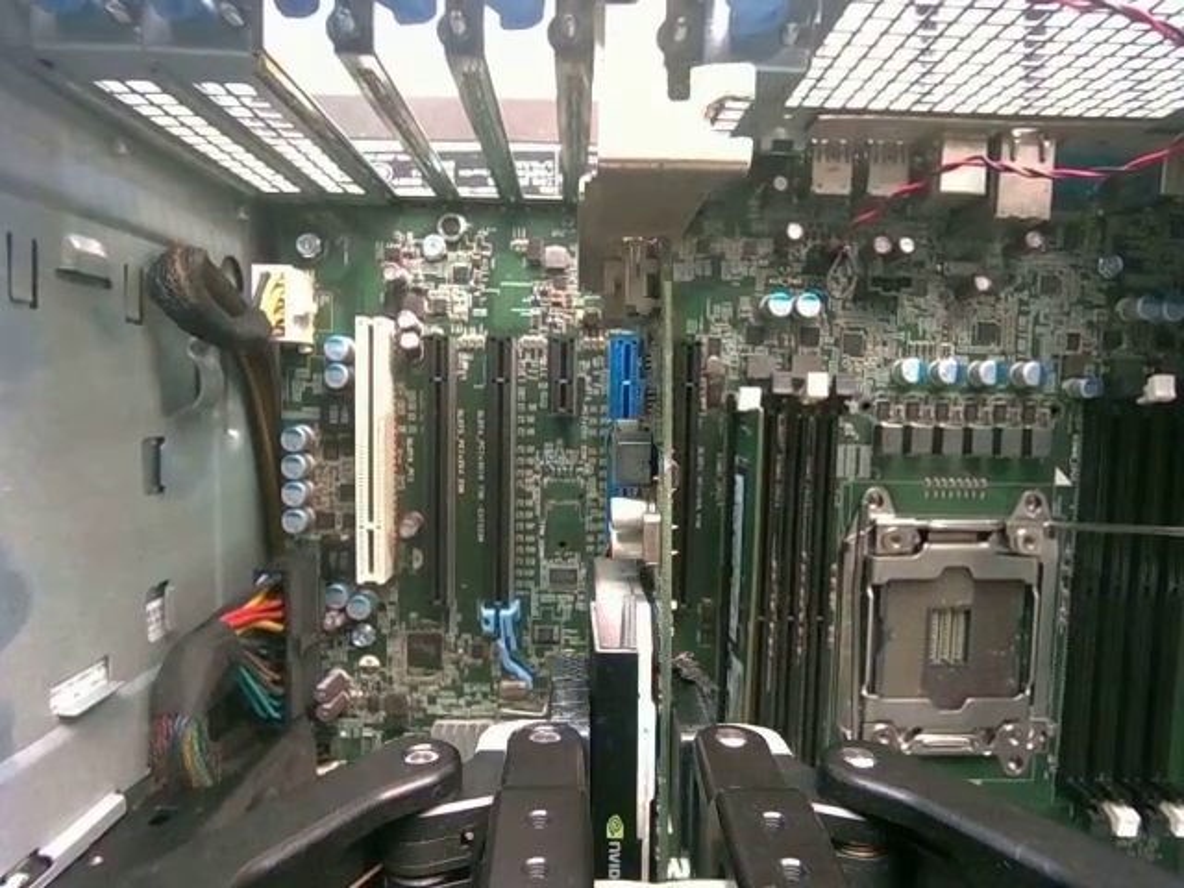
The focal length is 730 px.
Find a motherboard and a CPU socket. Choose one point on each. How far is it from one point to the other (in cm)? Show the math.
Motherboard: at (911, 389), depth ≈ 24.8 cm
CPU socket: at (951, 596), depth ≈ 25.1 cm
Difference across the image ≈ 7.3 cm
Depth difference = 25.1 − 24.8 = 0.3 cm
Total distance = √(difference across the image² + depth difference²) = √(7.3² + 0.3²) = 7.3 cm
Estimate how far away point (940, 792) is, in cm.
9.2
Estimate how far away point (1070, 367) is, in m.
0.246
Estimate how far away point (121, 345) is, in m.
0.172
